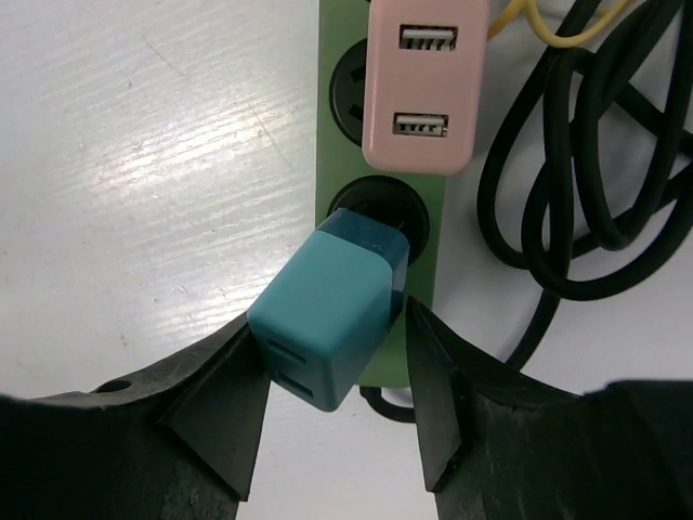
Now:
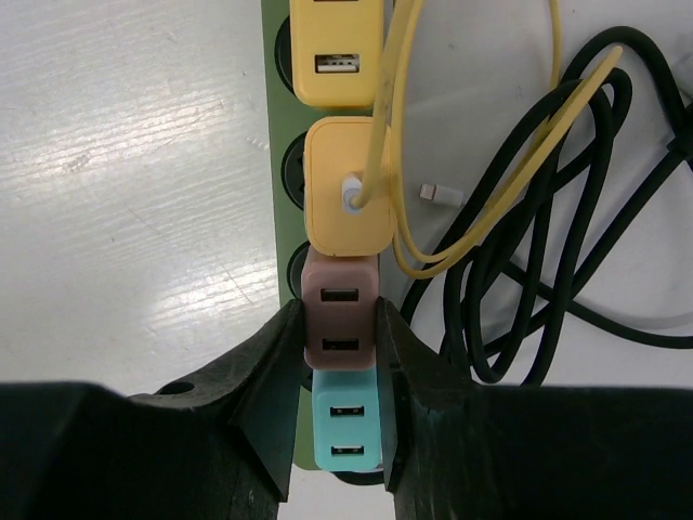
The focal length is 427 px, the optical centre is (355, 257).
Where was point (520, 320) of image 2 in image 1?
[651, 179]
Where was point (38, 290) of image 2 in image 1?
[52, 150]
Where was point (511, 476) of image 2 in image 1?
on the gripper
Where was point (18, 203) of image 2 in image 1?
[29, 36]
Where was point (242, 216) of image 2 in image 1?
[278, 43]
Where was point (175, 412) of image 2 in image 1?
on the gripper
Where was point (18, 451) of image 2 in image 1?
on the gripper
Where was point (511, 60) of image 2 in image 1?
out of view
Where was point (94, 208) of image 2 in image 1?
[110, 41]
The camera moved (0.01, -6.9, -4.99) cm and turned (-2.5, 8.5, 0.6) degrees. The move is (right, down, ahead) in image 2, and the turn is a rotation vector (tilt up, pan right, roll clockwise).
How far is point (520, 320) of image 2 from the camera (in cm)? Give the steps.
Same point in image 1: (651, 179)
Lens distortion: small
With the camera's turn undone = (651, 179) rotated by (2.5, -8.5, -0.6) degrees = (567, 164)
Disparity in y = 164 − 320 = -156 px
Pixels from centre = 164 − 257 = -93 px
Depth = (focal length × move down − pixels from centre × move ahead) ÷ disparity = (427 × (-6.9) − (-93) × (-4.99)) ÷ (-156) = (-2946.3 − 464.07) ÷ (-156) = -3410.37 ÷ (-156) = 21.9 cm
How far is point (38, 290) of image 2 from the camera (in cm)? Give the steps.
Same point in image 1: (52, 150)
Lens distortion: small
With the camera's turn undone = (52, 150) rotated by (2.5, -8.5, -0.6) degrees = (-62, 118)
Disparity in y = 118 − 290 = -172 px
Pixels from centre = 118 − 257 = -139 px
Depth = (focal length × move down − pixels from centre × move ahead) ÷ disparity = (427 × (-6.9) − (-139) × (-4.99)) ÷ (-172) = (-2946.3 − 693.61) ÷ (-172) = -3639.91 ÷ (-172) = 21.2 cm
